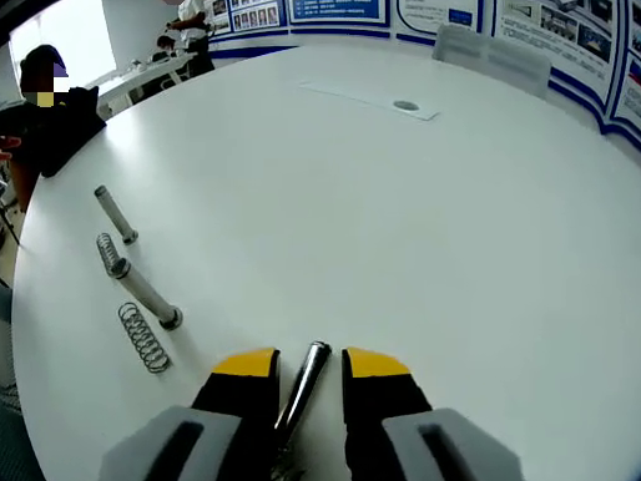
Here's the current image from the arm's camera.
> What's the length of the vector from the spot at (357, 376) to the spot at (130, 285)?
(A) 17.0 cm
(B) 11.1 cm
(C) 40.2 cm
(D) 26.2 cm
B
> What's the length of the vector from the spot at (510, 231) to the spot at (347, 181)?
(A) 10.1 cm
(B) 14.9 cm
B
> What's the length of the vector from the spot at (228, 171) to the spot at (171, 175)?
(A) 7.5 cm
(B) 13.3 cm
A
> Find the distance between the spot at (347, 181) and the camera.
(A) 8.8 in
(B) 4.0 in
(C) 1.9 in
A
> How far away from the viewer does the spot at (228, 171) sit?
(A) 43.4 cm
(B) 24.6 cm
B
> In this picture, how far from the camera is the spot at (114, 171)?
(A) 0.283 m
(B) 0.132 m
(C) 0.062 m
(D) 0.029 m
A
